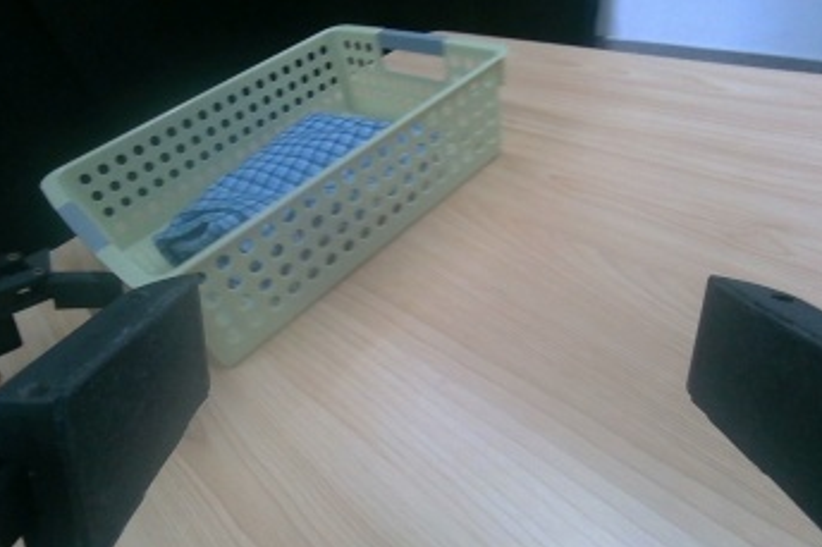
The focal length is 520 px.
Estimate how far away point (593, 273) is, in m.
0.304
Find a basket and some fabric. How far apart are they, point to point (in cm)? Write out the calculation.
Basket: at (118, 192), depth ≈ 40.9 cm
Fabric: at (321, 137), depth ≈ 40.3 cm
Offset in the image plane ≈ 16.7 cm
Depth offset = 40.9 − 40.3 = 0.6 cm
Total distance = √(offset in the image plane² + depth offset²) = √(16.7² + 0.6²) = 16.7 cm
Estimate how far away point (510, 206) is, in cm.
36.6
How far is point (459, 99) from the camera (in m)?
0.351
